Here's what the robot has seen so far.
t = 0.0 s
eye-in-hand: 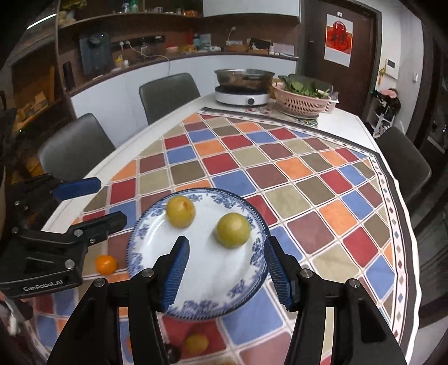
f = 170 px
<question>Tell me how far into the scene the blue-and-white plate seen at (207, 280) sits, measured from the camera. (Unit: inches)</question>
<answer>8.2</answer>
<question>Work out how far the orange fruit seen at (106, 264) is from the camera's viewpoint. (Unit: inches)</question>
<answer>7.7</answer>
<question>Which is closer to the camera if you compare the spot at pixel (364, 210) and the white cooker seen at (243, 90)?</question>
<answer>spot at pixel (364, 210)</answer>
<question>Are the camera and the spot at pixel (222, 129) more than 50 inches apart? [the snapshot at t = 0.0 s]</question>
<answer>Nope.</answer>
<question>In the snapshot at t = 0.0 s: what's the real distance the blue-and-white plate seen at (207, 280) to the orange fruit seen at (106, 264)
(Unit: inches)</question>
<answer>6.1</answer>
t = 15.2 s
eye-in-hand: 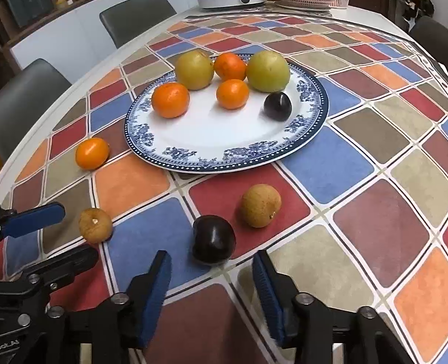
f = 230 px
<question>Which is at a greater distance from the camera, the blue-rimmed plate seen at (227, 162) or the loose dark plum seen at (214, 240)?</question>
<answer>blue-rimmed plate</answer>
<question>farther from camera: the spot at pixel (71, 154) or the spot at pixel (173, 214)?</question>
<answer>spot at pixel (71, 154)</answer>
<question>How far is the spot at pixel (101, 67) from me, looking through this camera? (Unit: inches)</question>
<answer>17.0</answer>
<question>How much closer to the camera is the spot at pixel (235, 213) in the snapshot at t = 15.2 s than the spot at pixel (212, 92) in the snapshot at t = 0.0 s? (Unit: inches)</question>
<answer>59.2</answer>
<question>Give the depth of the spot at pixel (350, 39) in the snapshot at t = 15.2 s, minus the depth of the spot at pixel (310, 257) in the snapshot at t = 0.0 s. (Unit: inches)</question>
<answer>4.9</answer>
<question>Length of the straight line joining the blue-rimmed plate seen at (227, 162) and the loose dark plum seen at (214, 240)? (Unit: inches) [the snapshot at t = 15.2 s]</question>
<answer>2.6</answer>
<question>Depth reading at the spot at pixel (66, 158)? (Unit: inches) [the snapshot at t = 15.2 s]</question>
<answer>9.2</answer>
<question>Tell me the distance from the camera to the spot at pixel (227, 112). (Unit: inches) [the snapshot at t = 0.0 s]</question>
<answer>24.0</answer>
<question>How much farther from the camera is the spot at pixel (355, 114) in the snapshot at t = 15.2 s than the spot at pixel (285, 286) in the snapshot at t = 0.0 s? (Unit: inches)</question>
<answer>5.4</answer>
